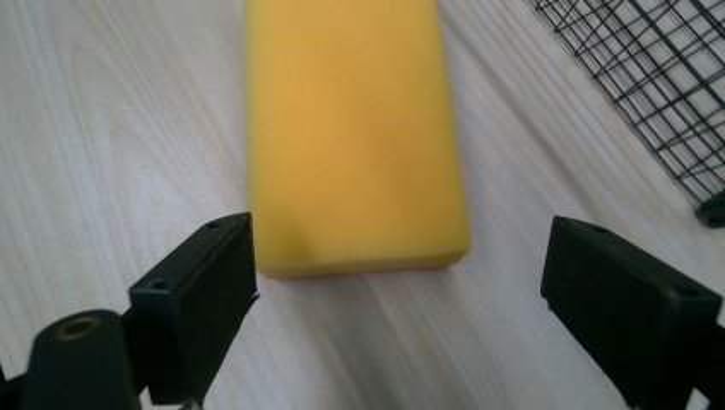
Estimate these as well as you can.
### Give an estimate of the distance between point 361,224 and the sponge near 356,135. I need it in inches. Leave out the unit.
1.2

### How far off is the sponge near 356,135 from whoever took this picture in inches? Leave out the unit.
4.8

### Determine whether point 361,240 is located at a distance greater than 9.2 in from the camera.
no

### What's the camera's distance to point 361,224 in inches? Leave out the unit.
4.6

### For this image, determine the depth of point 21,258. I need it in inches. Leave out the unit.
5.6

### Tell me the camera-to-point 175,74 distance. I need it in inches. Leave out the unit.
6.2

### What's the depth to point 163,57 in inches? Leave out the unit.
6.3

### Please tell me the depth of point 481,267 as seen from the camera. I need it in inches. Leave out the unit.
5.5

